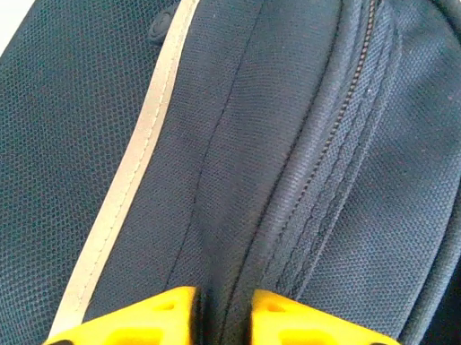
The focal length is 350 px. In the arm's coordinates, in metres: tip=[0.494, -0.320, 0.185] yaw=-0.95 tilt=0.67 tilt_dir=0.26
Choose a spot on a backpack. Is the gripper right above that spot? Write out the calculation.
Backpack: pixel (307, 147)
Where the gripper would land: (221, 306)
Gap right in the image ≈ 0.010 m
Gap up in the image ≈ 0.036 m
Image right, in the arm's axes = (cos(yaw), sin(yaw)) = (cos(-0.95), sin(-0.95)) = (0.582, -0.813)
Image up, in the arm's axes = (-sin(yaw), cos(yaw)) = (0.813, 0.582)
Move = gap right × image right + gap up × image up = 0.010 × (0.582, -0.813) + 0.036 × (0.813, 0.582) = (0.035, 0.013) m
New position = tip + move = (0.494, -0.320) + (0.035, 0.013) = (0.529, -0.307) m
Distance to move = √(0.035² + 0.013²) = 0.037 m
Lined up (within 0.02 m)? 0.037 ≥ 0.02, so no
